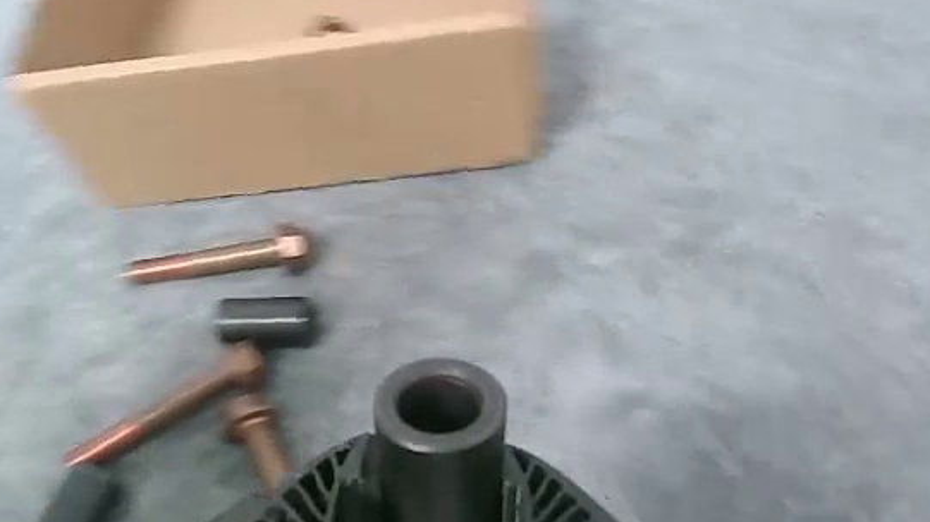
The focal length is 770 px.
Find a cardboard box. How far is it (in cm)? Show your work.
Position in the image: (205, 59)
Opposite edges: (19, 64), (535, 64)
Span in pixels = 535 - 19 = 516 px
Physical span: about 19.8 cm
Depth = focal length * physical span / span in pixels = 770 * 19.8 / 516 = 29.5 cm
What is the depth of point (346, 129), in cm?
29.4
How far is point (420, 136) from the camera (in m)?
0.298
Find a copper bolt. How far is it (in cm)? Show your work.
Position in the image: (239, 370)
Opposite edges: (65, 455), (261, 359)
Span in pixels = sqrt((261 - 65)^2 + (455 - 359)^2) = 218 px
Physical span: about 7.4 cm
Depth = focal length * physical span / span in pixels = 770 * 7.4 / 218 = 26.1 cm
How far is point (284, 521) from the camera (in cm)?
10.8
